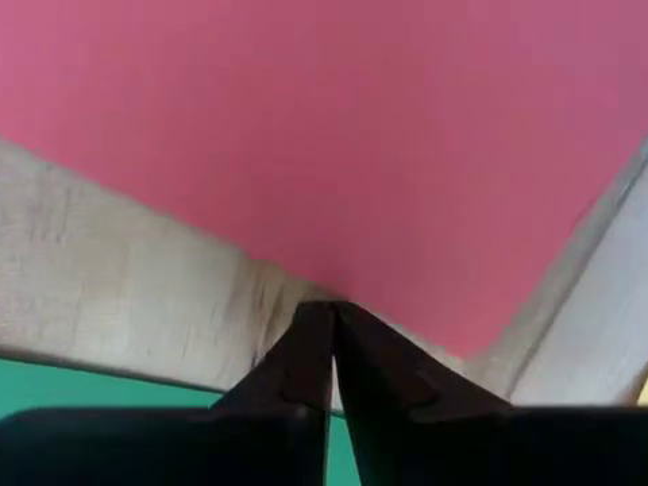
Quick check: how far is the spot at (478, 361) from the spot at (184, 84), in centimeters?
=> 9
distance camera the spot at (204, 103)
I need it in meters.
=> 0.08
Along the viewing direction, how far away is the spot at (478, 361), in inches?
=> 4
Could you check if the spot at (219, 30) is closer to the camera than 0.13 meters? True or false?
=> True
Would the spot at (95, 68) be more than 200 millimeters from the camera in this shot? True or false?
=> False
